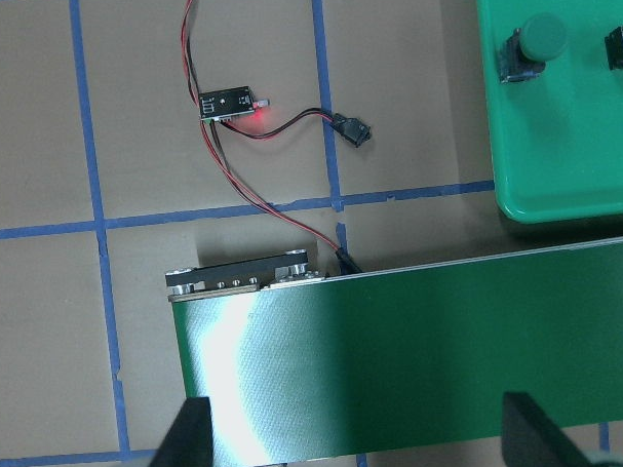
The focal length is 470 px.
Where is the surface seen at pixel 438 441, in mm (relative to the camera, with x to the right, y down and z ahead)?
(107, 175, 397)

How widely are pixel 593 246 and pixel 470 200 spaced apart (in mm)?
115

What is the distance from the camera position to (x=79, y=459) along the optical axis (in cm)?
49.7

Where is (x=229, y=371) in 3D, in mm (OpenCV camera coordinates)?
(-69, 116, 401)

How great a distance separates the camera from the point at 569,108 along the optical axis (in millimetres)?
451

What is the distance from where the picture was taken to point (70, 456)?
1.633ft

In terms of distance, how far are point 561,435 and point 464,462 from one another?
40.9cm

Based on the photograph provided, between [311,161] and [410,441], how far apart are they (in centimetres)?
26.9

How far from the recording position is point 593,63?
44.8 centimetres

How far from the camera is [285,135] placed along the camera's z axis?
470mm

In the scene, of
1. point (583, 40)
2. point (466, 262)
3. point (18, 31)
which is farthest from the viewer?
point (18, 31)

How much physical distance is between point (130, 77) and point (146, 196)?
0.392 ft

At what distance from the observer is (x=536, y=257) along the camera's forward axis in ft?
1.28

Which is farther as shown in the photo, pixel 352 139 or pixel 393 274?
pixel 352 139

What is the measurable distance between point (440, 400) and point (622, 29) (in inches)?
14.43

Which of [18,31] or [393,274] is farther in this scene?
[18,31]

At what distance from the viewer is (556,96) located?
0.45m

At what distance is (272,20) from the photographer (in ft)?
1.53

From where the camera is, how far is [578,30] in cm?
44.8

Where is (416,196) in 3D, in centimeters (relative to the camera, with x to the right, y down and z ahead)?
(10.3, -3.6, 46.6)

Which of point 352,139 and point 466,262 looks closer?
point 466,262

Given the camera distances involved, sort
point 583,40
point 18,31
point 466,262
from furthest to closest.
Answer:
point 18,31 → point 583,40 → point 466,262

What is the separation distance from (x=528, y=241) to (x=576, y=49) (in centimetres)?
18.9
